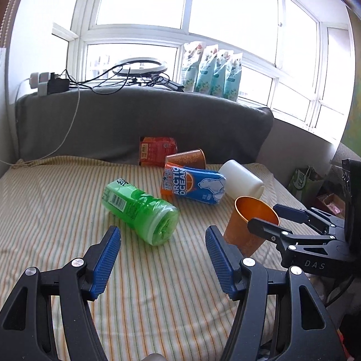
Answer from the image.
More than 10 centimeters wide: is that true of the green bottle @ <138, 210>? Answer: No.
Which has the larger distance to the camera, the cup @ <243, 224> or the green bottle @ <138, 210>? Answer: The green bottle.
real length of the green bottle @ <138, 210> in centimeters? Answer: 12.7 centimeters.
